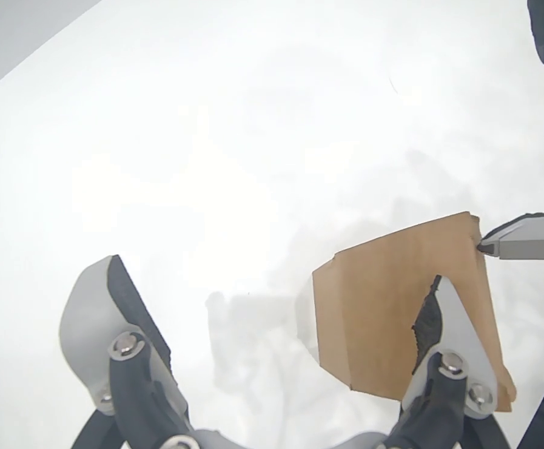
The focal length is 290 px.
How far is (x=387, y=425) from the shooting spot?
0.707 feet

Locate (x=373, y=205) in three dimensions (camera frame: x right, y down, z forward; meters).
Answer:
(0.097, -0.018, 0.275)

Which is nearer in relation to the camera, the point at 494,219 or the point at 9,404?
the point at 9,404

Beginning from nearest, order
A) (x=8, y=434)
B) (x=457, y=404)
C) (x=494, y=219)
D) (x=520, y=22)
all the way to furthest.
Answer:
(x=457, y=404), (x=8, y=434), (x=494, y=219), (x=520, y=22)

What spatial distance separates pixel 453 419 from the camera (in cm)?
6.0

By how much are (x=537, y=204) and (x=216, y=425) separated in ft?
1.255

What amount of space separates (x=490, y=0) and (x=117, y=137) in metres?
0.487

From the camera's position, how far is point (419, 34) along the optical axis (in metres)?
0.345

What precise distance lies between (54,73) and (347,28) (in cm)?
30.2

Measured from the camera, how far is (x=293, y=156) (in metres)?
0.284

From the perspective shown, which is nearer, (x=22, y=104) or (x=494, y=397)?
(x=494, y=397)

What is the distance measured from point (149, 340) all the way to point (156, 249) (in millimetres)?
176

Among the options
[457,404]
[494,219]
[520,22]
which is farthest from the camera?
[520,22]

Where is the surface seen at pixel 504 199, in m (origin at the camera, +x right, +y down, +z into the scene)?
(0.243, -0.028, 0.288)

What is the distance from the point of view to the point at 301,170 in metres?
0.280

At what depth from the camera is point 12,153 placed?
0.873ft

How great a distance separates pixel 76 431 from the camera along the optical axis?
201 millimetres

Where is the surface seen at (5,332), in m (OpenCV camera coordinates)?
(-0.213, 0.084, 0.220)

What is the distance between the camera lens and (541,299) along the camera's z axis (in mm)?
258

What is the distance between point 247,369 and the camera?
22.3 cm

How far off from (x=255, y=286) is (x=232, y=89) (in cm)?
19.3

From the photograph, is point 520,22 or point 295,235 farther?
point 520,22

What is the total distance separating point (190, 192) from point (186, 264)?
64 mm
